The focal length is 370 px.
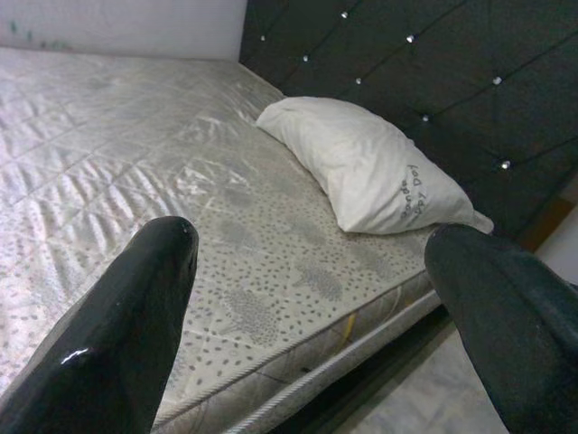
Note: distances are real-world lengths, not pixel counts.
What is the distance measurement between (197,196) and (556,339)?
0.752 metres

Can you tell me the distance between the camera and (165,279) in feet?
0.257

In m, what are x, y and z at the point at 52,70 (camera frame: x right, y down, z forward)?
(-0.714, -0.441, 1.108)

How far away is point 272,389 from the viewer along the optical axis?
0.516m

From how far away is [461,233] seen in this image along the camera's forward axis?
0.094 m

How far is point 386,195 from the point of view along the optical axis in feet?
2.617

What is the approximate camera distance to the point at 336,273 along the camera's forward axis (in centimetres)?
68.9

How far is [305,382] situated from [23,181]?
2.026 ft

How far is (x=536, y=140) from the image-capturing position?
94.1 cm

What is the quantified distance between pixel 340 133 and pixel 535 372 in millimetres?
891

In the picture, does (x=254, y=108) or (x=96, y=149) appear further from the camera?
(x=254, y=108)

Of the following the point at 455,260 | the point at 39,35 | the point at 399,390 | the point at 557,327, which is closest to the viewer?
the point at 557,327

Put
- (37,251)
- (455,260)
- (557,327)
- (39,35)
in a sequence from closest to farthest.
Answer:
1. (557,327)
2. (455,260)
3. (37,251)
4. (39,35)

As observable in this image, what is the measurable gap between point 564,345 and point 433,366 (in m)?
1.168

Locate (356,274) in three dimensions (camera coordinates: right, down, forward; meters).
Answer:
(0.129, 0.111, 0.703)

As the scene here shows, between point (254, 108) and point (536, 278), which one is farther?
point (254, 108)

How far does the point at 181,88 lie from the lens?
49.93 inches

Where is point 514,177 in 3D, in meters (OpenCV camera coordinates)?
(0.620, -0.107, 1.000)

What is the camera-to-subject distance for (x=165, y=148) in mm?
902

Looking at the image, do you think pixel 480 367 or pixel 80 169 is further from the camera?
pixel 80 169

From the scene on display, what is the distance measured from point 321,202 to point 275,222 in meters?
0.167

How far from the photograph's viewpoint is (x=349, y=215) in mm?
785

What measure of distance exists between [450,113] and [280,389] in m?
0.920
